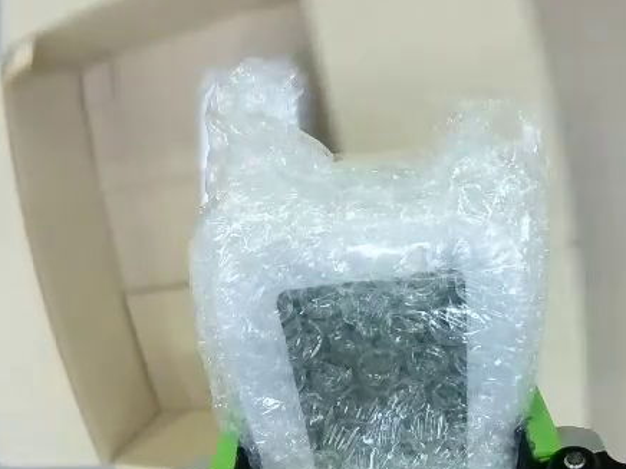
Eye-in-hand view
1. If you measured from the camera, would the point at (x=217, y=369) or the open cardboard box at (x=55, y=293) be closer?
It's the point at (x=217, y=369).
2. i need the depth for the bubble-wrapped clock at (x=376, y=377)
11.3 centimeters or so.
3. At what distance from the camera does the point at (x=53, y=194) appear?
Close to 39.9 centimeters.
